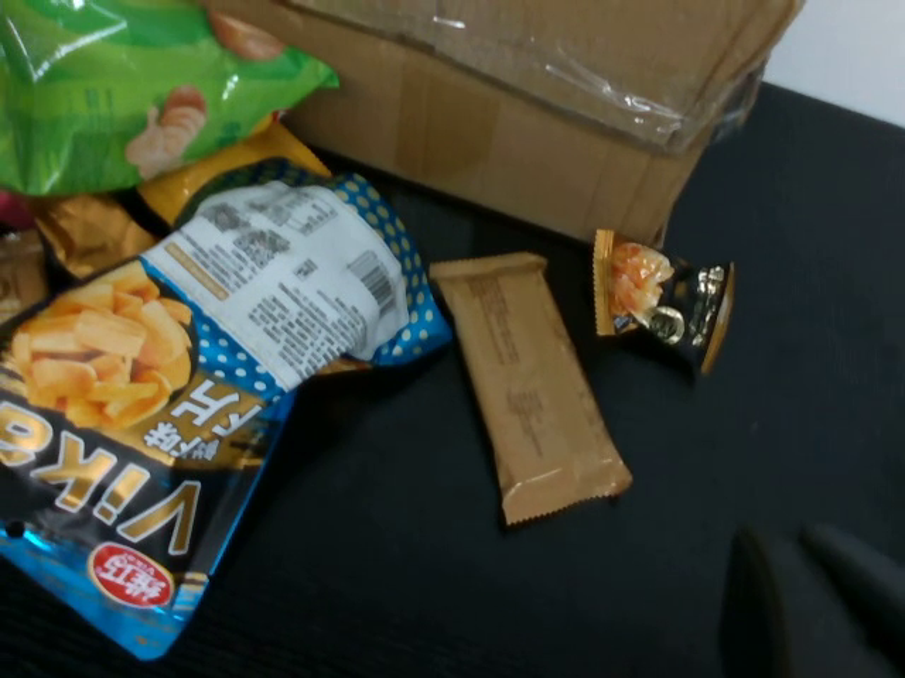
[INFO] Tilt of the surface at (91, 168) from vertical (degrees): 10 degrees
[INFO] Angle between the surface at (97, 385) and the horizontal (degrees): 21 degrees
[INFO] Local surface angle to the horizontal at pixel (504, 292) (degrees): 2 degrees
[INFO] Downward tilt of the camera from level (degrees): 56 degrees
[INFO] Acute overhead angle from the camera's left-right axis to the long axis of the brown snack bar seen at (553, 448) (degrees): 73 degrees
